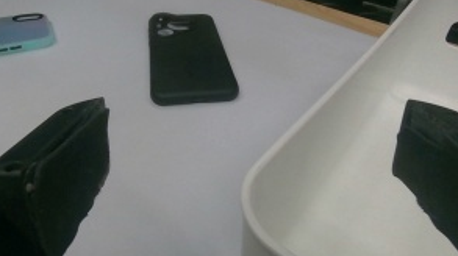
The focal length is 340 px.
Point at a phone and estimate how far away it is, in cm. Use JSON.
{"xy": [193, 78], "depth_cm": 30.7}
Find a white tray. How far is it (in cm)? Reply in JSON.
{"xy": [339, 230], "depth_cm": 20.1}
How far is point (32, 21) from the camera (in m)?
0.382
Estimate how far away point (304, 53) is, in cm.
36.9
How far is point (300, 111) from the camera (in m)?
0.292
